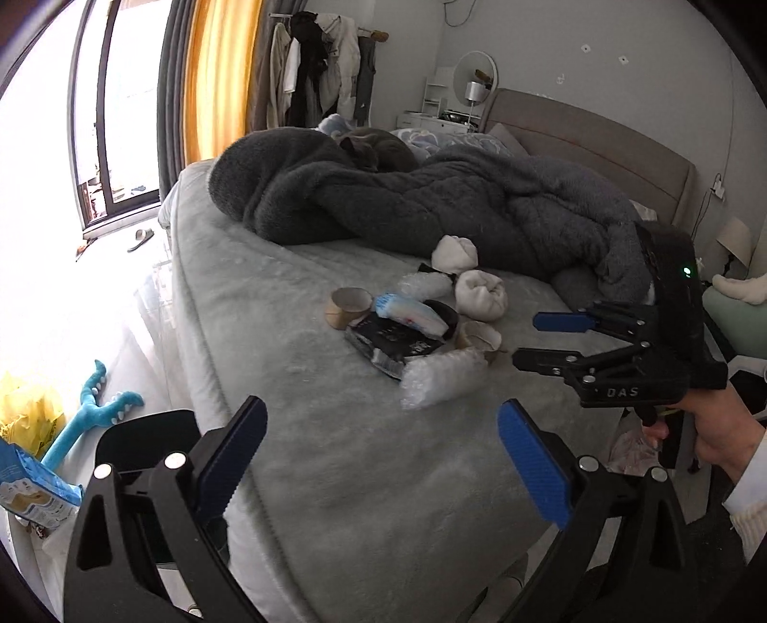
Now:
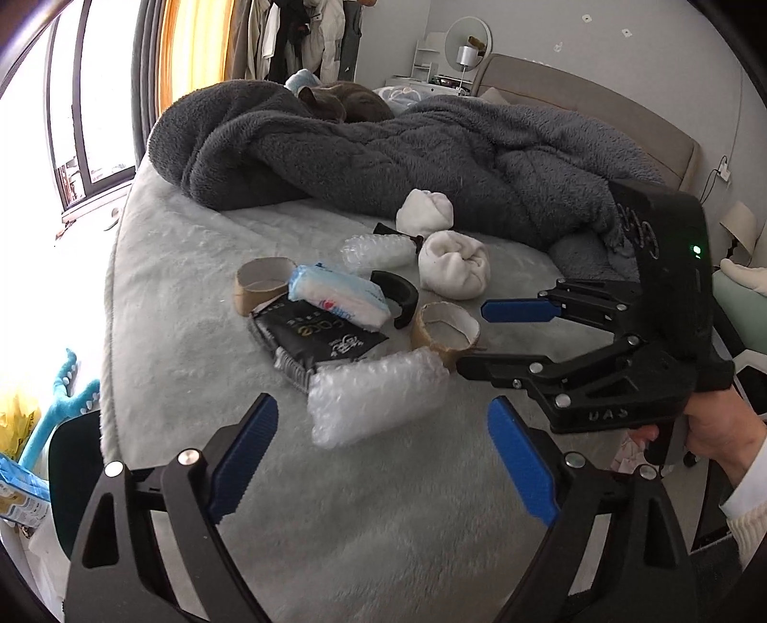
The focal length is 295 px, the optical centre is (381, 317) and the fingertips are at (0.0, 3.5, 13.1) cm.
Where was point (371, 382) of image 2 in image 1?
[446, 364]
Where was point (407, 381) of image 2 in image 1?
[465, 365]
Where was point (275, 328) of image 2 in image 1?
[371, 336]
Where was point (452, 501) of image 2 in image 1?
[494, 445]
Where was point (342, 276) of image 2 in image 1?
[414, 303]
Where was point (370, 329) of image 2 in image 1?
[433, 337]
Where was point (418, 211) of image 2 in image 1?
[450, 253]
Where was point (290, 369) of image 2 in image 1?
[386, 362]
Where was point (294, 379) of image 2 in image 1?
[388, 369]
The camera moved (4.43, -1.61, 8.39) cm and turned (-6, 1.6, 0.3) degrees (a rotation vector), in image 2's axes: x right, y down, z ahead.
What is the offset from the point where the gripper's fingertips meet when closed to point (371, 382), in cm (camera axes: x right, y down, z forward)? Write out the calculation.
In image 1: (446, 364)
Lens distortion: small
Without the rotation = (446, 364) rotated by (6, -1.6, -0.3) degrees = (437, 332)
Disparity in x = 437 − 371 = 66 px
Pixels from centre = 437 − 381 = 56 px
Depth = (focal length × move right − pixels from centre × move ahead) ÷ disparity = (295 × 4.43 − 56 × 8.39) ÷ 66 = (1306.85 − 469.84) ÷ 66 = 837.01 ÷ 66 = 12.7 cm
Right of the camera = (x − centre x) × depth ÷ focal length = (371 − 381) × 12.7 ÷ 295 = -0.4 cm
Down from the camera = (y − centre y) × depth ÷ focal length = (382 − 317) × 12.7 ÷ 295 = 2.8 cm
From the fingertips = (right, down, depth) − fingertips = (-0.4, 2.8, 12.7) − (0.0, 3.5, 13.1) = (-0.4, -0.7, -0.4) cm
Is that point where the fingertips would close? yes
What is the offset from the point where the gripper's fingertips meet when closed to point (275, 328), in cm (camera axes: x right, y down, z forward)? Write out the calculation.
In image 1: (371, 336)
Lens distortion: small
Without the rotation = (371, 336) rotated by (6, -1.6, -0.3) degrees = (363, 305)
Disparity in x = 363 − 275 = 88 px
Pixels from centre = 363 − 381 = -18 px
Depth = (focal length × move right − pixels from centre × move ahead) ÷ disparity = (295 × 4.43 − (-18) × 8.39) ÷ 88 = (1306.85 − (-151.02)) ÷ 88 = 1457.87 ÷ 88 = 16.6 cm
Right of the camera ≈ -6.2 cm
Down from the camera ≈ 0.7 cm
From the fingertips = (right, down, depth) − fingertips = (-6.2, 0.7, 16.6) − (0.0, 3.5, 13.1) = (-6.2, -2.8, 3.5) cm
Is that point where the fingertips would close? no
